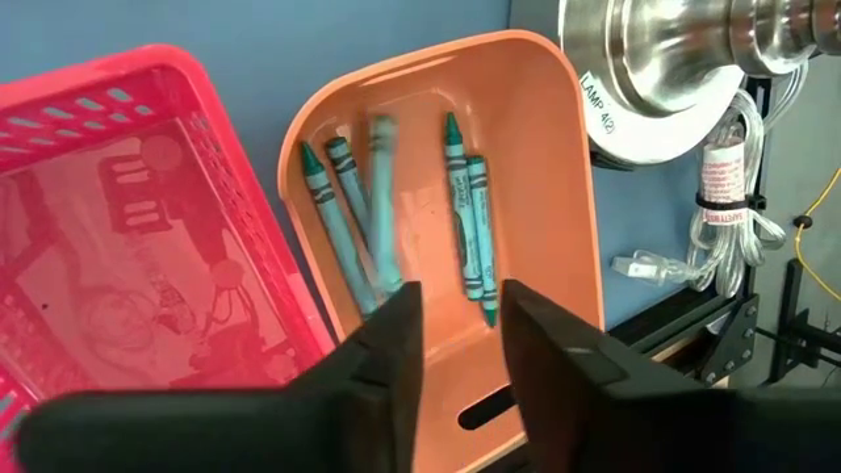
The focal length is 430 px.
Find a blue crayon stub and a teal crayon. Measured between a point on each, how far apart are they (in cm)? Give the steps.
Blue crayon stub: pixel (337, 146), depth ~ 16.9 cm
Teal crayon: pixel (454, 150), depth ~ 18.8 cm
Gap in the image plane ~ 4.8 cm
Depth gap = 18.8 - 16.9 = 1.9 cm
Total distance = sqrt(gap in the image plane**2 + depth gap**2) = sqrt(4.8**2 + 1.9**2) = 5.2 cm
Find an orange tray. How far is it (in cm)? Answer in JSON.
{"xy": [494, 78], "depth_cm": 16.2}
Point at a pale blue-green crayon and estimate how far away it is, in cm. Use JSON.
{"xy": [319, 185], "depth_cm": 16.8}
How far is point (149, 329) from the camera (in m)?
0.162
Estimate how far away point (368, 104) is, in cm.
17.1
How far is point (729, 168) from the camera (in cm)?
23.2
